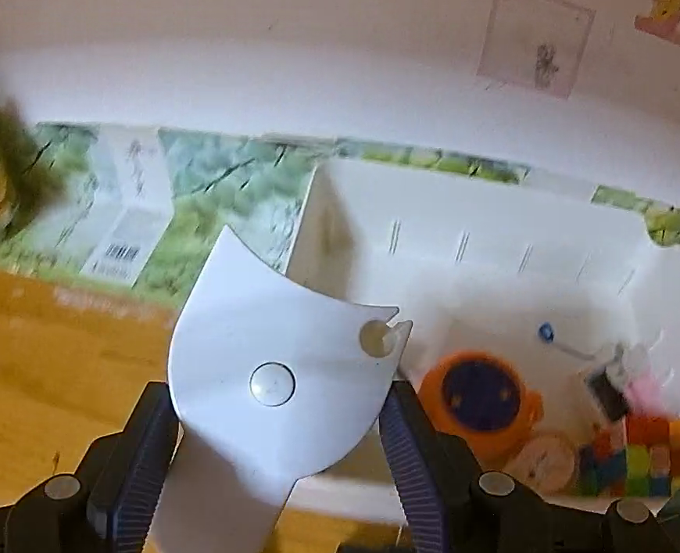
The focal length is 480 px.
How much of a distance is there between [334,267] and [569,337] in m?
0.207

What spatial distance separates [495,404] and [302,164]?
0.231m

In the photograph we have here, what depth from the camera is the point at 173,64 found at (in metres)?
0.325

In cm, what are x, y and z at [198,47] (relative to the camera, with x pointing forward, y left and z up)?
(31.3, 10.0, 16.9)

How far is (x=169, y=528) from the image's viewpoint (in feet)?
0.317

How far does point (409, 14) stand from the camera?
0.918ft

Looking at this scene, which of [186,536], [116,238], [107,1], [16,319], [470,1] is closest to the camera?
[186,536]

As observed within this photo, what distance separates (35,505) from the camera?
2.49 inches

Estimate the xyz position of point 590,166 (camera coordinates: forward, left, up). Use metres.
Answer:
(0.334, -0.199, 0.084)

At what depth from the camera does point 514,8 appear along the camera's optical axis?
263mm

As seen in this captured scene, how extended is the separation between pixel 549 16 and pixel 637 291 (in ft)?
0.830

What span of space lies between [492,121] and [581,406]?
21.7 centimetres

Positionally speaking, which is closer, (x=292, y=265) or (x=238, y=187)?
(x=292, y=265)

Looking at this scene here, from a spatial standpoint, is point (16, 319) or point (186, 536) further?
point (16, 319)

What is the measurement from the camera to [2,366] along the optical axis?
1.010 feet

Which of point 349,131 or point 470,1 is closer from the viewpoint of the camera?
point 470,1

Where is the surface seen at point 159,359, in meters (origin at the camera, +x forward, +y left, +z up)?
(0.331, 0.130, -0.061)

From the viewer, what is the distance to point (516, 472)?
10.36 inches

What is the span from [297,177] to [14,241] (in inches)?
11.52

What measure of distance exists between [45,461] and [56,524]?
0.269 m

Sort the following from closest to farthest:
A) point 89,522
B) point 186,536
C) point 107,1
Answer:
point 89,522 < point 186,536 < point 107,1

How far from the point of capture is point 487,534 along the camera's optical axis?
7.2cm

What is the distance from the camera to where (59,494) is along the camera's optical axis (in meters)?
0.068
